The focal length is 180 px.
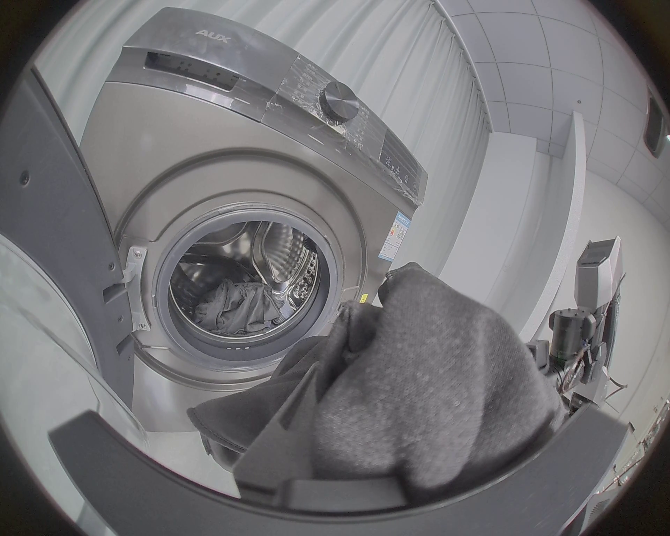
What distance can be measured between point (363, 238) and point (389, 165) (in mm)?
143

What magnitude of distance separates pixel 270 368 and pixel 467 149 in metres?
2.445

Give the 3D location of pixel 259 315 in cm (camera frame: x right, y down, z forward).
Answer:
(-18.4, 11.7, 41.7)

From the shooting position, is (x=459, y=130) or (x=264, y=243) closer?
(x=264, y=243)

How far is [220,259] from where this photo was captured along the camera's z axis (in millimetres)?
469

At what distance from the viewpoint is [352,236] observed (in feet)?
1.083

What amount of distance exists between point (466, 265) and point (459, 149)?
4.613 ft

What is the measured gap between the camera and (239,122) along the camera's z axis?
0.155 metres

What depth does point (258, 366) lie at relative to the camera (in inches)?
13.20

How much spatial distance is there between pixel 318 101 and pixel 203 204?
0.640 feet

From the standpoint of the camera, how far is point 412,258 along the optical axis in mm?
1592

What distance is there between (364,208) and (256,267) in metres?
0.388

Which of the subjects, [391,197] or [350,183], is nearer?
[350,183]

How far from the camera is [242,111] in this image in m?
0.149

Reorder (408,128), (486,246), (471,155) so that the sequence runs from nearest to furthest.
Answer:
1. (408,128)
2. (471,155)
3. (486,246)

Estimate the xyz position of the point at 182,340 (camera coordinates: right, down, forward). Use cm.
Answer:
(-24.8, 11.8, 22.9)

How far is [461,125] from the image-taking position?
123.2cm

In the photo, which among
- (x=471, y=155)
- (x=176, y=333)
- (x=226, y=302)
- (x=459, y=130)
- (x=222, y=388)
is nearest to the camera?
(x=176, y=333)

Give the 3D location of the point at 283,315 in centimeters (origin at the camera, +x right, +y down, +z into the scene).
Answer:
(-13.5, 12.7, 46.4)

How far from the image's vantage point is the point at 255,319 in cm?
40.8

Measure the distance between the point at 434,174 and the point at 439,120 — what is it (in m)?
0.452

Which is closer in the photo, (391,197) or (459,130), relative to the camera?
(391,197)

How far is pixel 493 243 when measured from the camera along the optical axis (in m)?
1.800
